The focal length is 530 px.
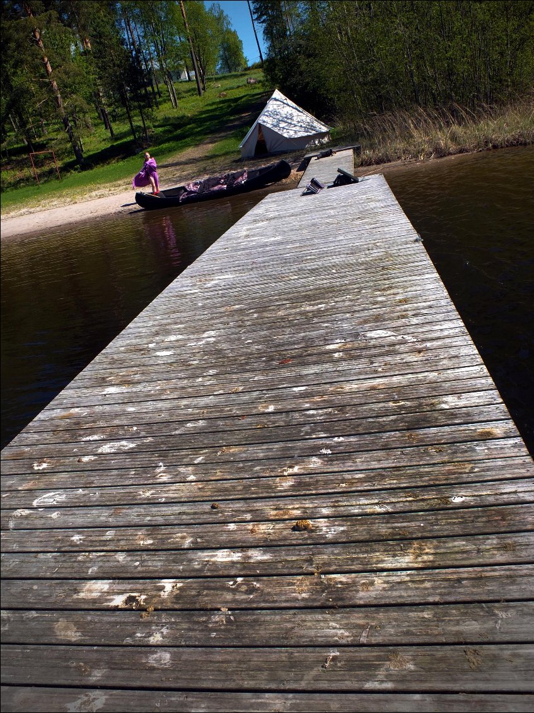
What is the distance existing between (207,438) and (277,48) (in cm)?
3222

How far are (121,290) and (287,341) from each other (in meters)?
7.39

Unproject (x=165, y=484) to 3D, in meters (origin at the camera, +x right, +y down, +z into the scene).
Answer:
(-0.60, 0.76, 3.16)

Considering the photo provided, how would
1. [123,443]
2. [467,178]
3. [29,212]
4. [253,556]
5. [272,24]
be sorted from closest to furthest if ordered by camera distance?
[253,556] → [123,443] → [467,178] → [29,212] → [272,24]

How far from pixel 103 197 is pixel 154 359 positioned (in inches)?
956

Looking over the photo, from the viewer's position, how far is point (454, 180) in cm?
1322

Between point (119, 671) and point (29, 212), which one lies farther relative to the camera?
point (29, 212)

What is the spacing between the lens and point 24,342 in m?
9.55

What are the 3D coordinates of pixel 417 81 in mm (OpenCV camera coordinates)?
(5052, -9227, 17812)

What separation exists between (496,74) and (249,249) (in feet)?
42.3

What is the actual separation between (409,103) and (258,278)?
14.8 metres

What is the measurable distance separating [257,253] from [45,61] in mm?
31906

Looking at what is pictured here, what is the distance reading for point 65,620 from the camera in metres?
2.39

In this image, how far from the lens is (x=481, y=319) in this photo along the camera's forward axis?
6.32 meters

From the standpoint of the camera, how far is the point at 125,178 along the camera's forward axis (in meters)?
29.9

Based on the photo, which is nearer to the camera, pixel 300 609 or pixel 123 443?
pixel 300 609

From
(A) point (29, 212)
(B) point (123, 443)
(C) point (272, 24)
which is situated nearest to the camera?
(B) point (123, 443)

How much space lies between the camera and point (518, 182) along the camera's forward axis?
1158 centimetres

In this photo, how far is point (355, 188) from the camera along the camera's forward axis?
1170 cm

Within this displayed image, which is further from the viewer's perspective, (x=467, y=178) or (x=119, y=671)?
(x=467, y=178)

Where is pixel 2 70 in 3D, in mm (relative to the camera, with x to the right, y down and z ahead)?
(-17476, -18829, 35062)

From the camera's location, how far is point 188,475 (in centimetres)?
320

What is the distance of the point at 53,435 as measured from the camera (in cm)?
412
